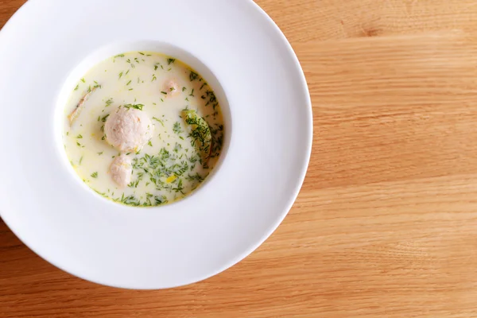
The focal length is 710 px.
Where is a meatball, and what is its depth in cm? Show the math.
Location: (128, 129)
Opposite edges: (104, 130), (153, 127)
Apparent size = sqrt((153 - 104)^2 + (130 - 127)^2) = 49 px
Physical size: about 4.0 cm
Distance = focal length * physical size / apparent size = 710 * 4.0 / 49 = 58.0 cm
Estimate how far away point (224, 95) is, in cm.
58.2
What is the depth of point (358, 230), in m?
0.649
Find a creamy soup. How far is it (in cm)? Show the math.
Location: (143, 129)
Opposite edges: (65, 117), (221, 142)
Apparent size = sqrt((221 - 65)^2 + (142 - 117)^2) = 158 px
Physical size: about 13.2 cm
Distance = focal length * physical size / apparent size = 710 * 13.2 / 158 = 59.3 cm
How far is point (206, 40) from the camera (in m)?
0.580
